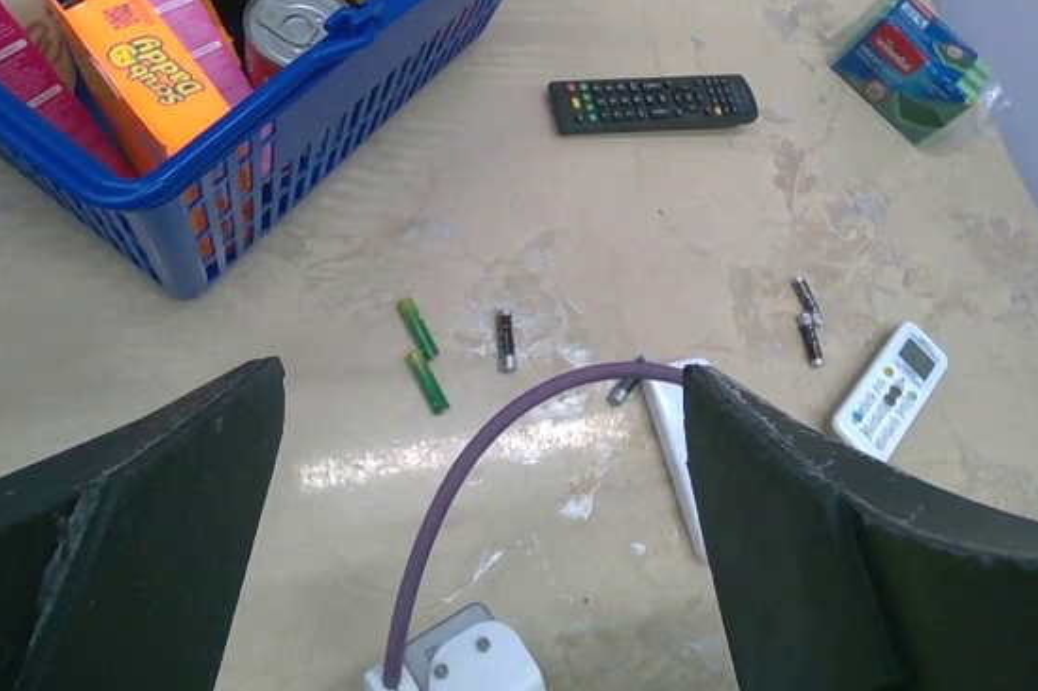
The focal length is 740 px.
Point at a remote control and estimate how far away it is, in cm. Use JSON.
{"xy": [889, 395], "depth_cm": 55.7}
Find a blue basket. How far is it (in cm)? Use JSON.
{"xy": [189, 219], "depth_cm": 34.5}
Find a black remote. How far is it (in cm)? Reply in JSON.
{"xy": [667, 102], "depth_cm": 61.6}
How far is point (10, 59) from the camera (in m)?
0.361
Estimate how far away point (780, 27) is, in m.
0.733
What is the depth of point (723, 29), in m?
0.708
